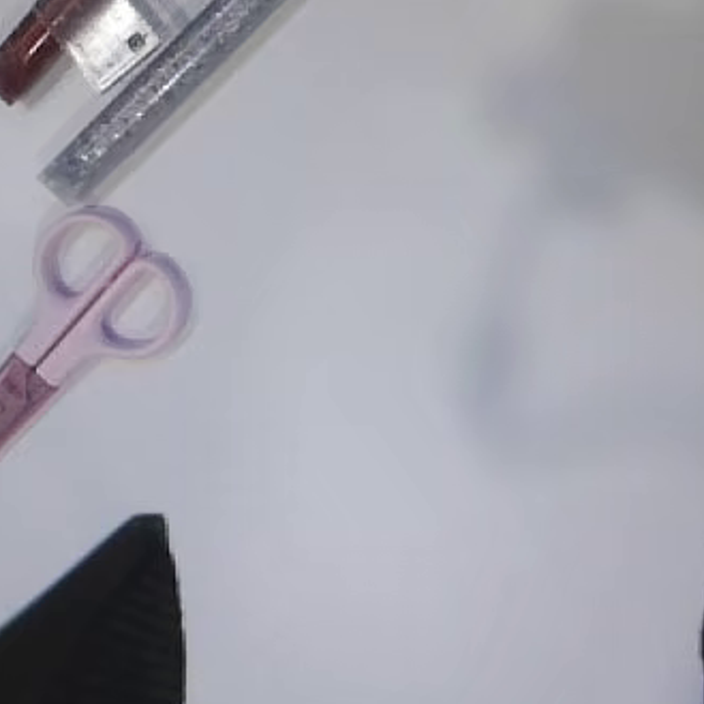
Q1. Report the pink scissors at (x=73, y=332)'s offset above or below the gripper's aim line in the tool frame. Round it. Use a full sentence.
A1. For the arm to point straight at the pink scissors at (x=73, y=332), its up/down shift in the end effector's frame is 0.07 m down.

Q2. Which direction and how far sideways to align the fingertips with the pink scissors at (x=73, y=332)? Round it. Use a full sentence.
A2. Seen from the wrist camera, the pink scissors at (x=73, y=332) is offset from the fingertips by 0.11 m left.

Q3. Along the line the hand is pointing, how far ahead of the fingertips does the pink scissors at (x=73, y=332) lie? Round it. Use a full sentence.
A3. Ignoring sideways offset, the pink scissors at (x=73, y=332) is ahead of the fingertips along the gripper's axis by 0.21 m.

